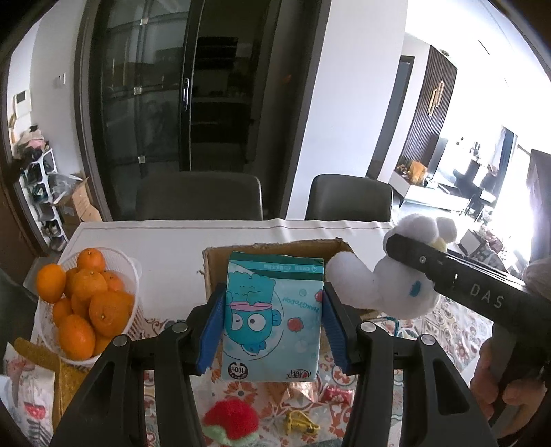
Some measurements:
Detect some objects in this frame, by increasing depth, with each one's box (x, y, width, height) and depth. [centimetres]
- orange fruit: [89, 291, 42, 47], 22.3 cm
- orange fruit: [101, 271, 23, 20], 31.6 cm
- black chair: [136, 172, 127, 49], 54.3 cm
- black chair: [305, 174, 88, 48], 68.6 cm

